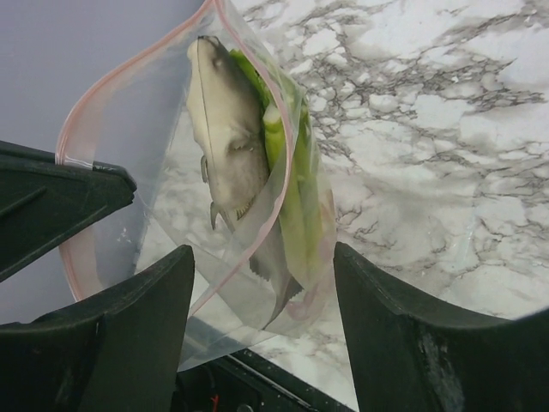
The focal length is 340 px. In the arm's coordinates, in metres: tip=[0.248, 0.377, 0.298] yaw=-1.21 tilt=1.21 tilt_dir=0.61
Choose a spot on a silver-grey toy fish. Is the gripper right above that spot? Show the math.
Silver-grey toy fish: pixel (224, 106)
Spot straight below the gripper: (407, 278)
Offset right in the image ≈ -0.020 m
Offset up in the image ≈ 0.076 m
Image right, in the arm's axes = (cos(yaw), sin(yaw)) = (cos(-1.21), sin(-1.21)) = (0.353, -0.936)
Image up, in the arm's axes = (-sin(yaw), cos(yaw)) = (0.936, 0.353)
Move = offset right * image right + offset up * image up = -0.020 * (0.353, -0.936) + 0.076 * (0.936, 0.353) = (0.064, 0.046) m
Target = tip + move = (0.248, 0.377) + (0.064, 0.046) = (0.312, 0.423) m
Distance to move = sqrt(0.064^2 + 0.046^2) = 0.079 m
Lined up (within 0.02 m)? 0.079 >= 0.02, so no
